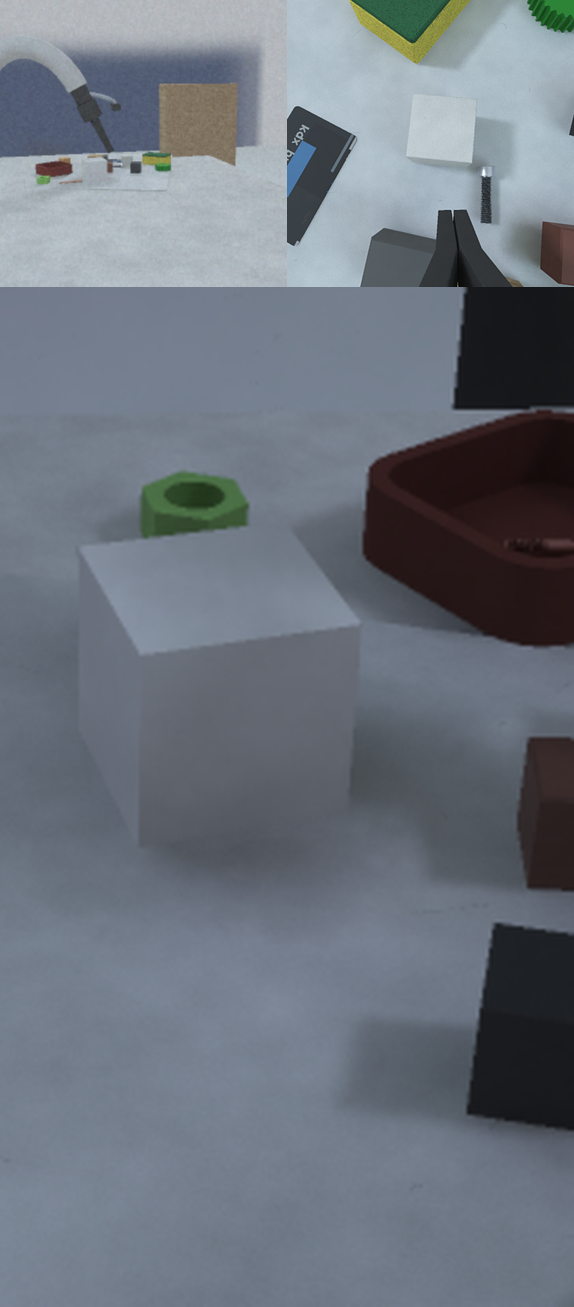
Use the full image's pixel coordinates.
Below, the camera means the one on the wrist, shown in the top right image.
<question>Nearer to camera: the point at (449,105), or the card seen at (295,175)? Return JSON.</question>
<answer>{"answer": "point at (449,105)"}</answer>
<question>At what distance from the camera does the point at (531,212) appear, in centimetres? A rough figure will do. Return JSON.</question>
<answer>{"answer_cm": 18}</answer>
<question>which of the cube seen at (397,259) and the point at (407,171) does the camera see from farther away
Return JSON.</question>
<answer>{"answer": "point at (407,171)"}</answer>
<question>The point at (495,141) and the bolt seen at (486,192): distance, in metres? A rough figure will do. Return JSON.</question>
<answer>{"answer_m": 0.04}</answer>
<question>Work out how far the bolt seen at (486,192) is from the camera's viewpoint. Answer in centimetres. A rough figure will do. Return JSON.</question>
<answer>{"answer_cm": 18}</answer>
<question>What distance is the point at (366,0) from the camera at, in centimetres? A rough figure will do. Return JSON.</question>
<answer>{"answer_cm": 17}</answer>
